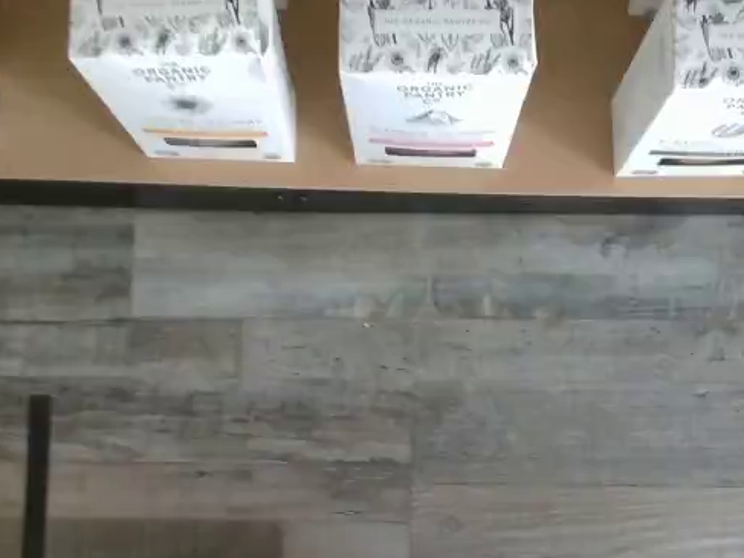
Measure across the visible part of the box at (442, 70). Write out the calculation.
Physical size: about 12.0 cm
Endpoints: (339, 69), (533, 72)
Size in the image = sqrt((533 - 339)^2 + (72 - 69)^2) = 194 px
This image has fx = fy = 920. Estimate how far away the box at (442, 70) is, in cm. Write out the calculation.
Depth = focal length * physical size / size in the image = 920 * 12.0 / 194 = 56.9 cm
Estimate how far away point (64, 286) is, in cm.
80.9
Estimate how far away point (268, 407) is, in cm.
79.1
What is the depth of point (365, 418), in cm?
78.8
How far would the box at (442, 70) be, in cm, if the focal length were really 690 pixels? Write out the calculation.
Depth = focal length * physical size / size in the image = 690 * 12.0 / 194 = 42.7 cm
